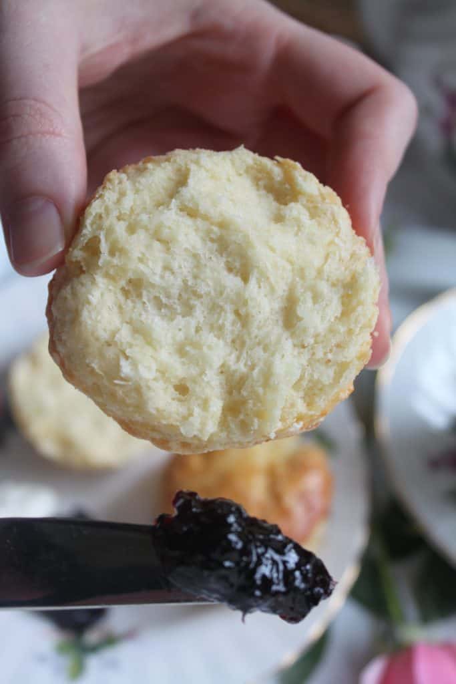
**Question:** I'd like to know the distance between the dark berry jam @ <238, 559> and the golden scone crust @ <214, 301>. [m] Format: JSON
**Answer:** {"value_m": 0.049}

**Question:** Report the depth value at the golden scone crust @ <214, 301>. [m] Format: JSON
**Answer:** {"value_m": 0.197}

**Question:** Quick one: depth of the dark berry jam @ <238, 559>? [m] Format: JSON
**Answer:** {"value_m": 0.198}

